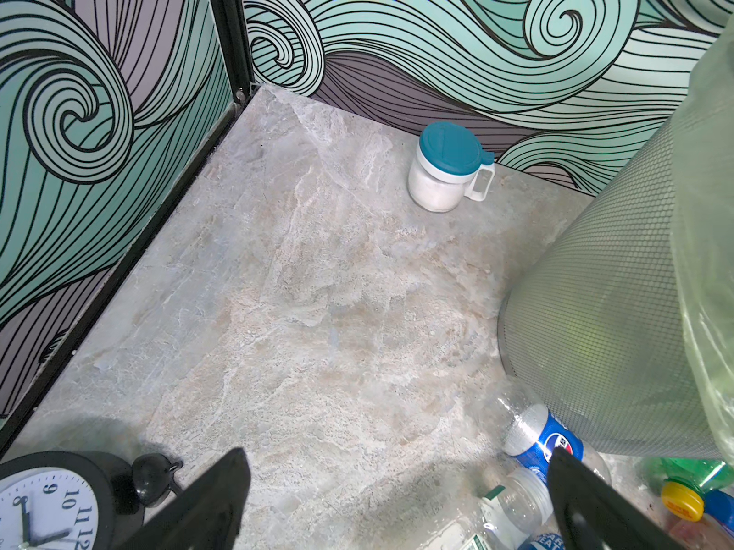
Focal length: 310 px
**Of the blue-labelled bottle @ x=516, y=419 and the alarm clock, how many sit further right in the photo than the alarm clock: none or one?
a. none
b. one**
b

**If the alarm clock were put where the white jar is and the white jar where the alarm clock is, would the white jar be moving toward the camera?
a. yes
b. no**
a

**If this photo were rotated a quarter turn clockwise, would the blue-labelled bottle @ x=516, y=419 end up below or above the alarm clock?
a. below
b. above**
a

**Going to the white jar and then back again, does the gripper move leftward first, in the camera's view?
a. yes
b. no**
b

